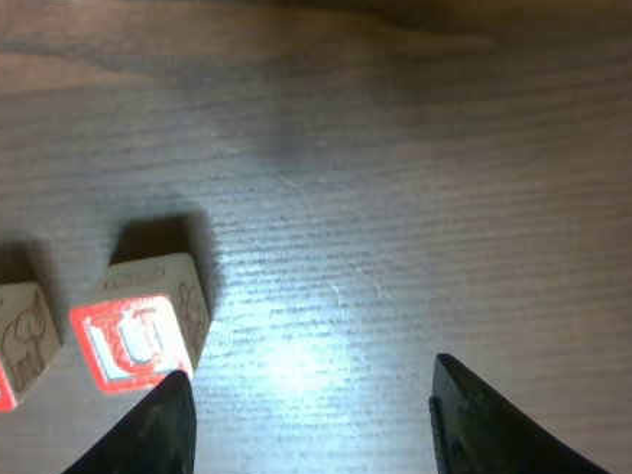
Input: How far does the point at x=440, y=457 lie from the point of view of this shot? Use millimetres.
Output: 88 millimetres
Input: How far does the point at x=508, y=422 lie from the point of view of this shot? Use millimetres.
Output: 68 millimetres
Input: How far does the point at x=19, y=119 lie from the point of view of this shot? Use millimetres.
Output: 140 millimetres
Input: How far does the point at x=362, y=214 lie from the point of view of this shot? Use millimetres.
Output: 154 millimetres
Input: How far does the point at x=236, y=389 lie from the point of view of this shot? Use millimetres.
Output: 177 millimetres
